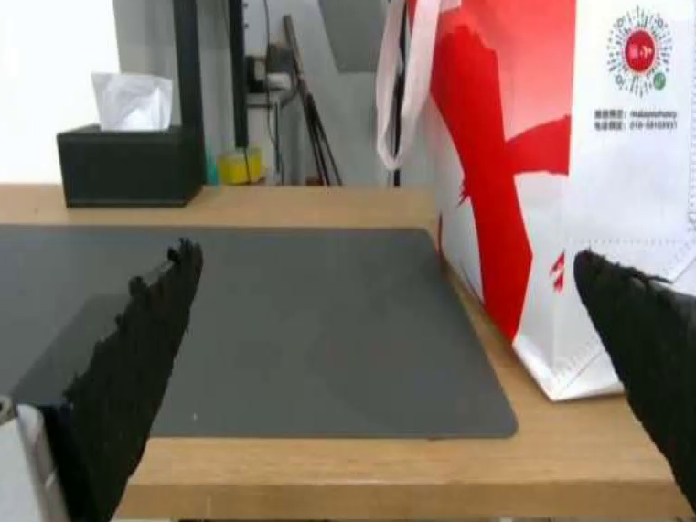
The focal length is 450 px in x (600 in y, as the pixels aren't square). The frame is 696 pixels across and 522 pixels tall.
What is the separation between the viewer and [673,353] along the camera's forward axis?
89 millimetres

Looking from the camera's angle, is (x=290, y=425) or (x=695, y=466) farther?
(x=290, y=425)

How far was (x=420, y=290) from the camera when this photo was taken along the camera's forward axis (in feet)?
1.64

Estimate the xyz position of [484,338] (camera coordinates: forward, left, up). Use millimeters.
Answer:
(416, -128, -55)

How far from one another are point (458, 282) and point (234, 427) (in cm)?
29.8

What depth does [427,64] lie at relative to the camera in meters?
0.35

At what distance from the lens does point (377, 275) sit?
0.53 metres

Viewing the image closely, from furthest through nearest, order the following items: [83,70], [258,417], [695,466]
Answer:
[83,70] → [258,417] → [695,466]

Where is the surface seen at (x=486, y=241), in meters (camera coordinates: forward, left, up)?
(0.370, -0.115, 0.012)

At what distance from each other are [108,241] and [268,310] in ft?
0.99

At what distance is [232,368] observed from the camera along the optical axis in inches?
14.77

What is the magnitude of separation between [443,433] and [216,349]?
0.21m

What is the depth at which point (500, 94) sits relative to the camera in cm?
33.6

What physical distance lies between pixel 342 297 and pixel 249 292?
0.10m

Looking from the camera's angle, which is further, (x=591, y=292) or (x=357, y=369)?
(x=357, y=369)

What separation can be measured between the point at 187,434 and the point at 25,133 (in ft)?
2.73

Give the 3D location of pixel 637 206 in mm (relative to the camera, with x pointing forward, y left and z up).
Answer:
(312, -206, 29)

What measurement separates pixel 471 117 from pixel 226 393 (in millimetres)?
257

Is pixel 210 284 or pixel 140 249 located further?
pixel 140 249

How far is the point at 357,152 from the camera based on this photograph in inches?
123.10

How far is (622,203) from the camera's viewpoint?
0.31 m

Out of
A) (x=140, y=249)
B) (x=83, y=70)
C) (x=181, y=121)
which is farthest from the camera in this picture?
(x=181, y=121)

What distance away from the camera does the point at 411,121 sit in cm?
38.0
